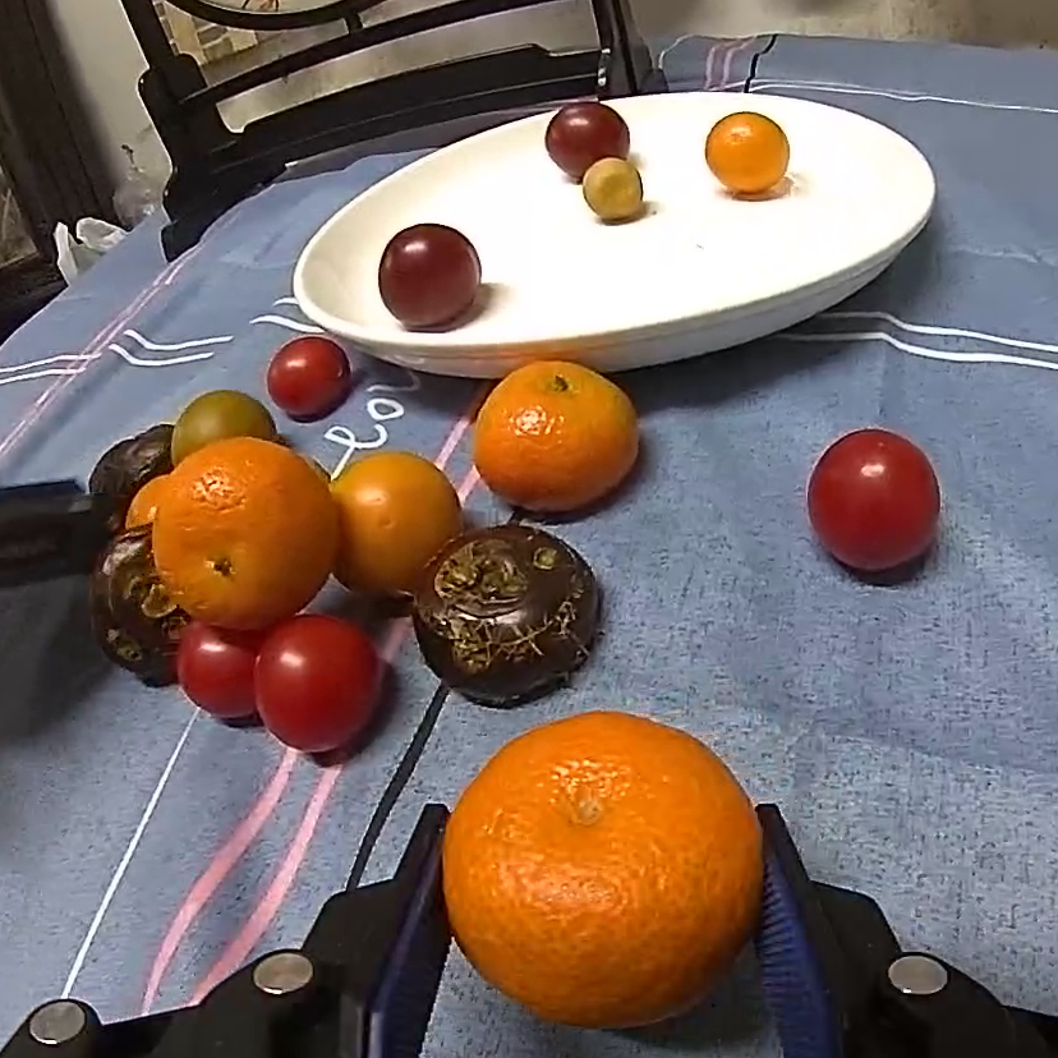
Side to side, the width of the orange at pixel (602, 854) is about 4.1 cm.
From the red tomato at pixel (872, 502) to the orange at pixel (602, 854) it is 10.3 cm.
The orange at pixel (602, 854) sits 9.2 cm from the camera.
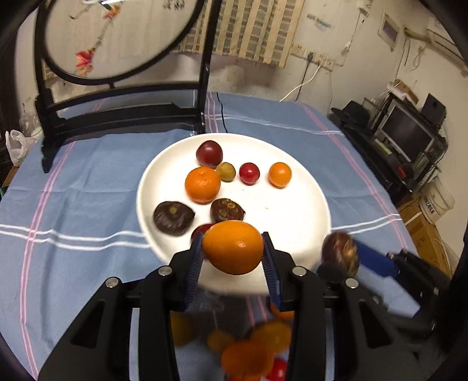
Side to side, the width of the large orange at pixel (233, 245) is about 3.6 cm.
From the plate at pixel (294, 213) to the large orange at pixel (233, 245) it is 18.3 cm.
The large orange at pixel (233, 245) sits 9.5 cm from the camera.
